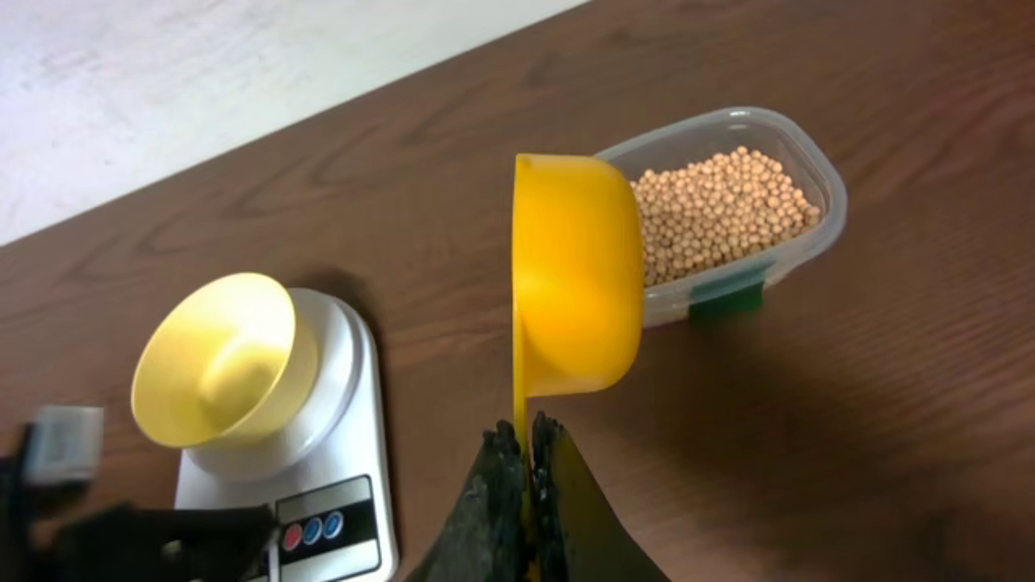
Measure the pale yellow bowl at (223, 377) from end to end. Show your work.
Actual span ≈ 11.7 cm
Edge pixels: (133, 411), (305, 325)
Span in the image = √((305 − 133)² + (411 − 325)²) = 192 px
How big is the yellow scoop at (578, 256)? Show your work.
Actual span ≈ 4.9 cm
Edge pixels: (578, 157), (578, 392)
Span in the image = 392 − 157 = 235 px
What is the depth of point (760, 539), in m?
0.271
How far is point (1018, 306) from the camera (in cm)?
29.5
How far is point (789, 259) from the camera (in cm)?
28.1
